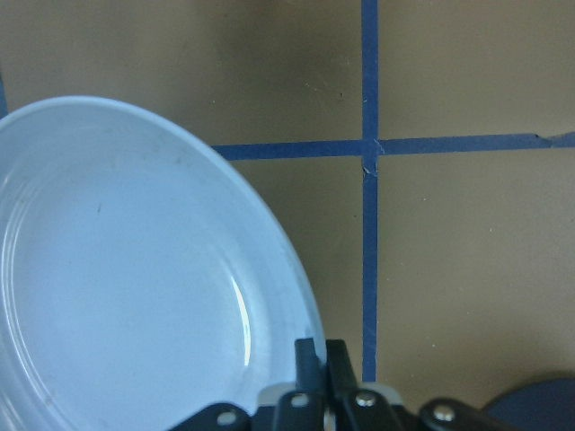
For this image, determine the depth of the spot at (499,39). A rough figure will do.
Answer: Around 25 centimeters.
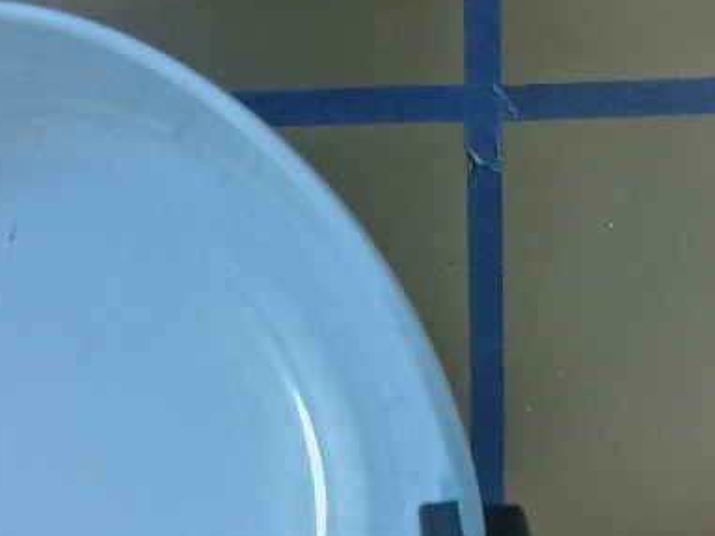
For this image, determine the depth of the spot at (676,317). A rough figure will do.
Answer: Around 24 centimeters.
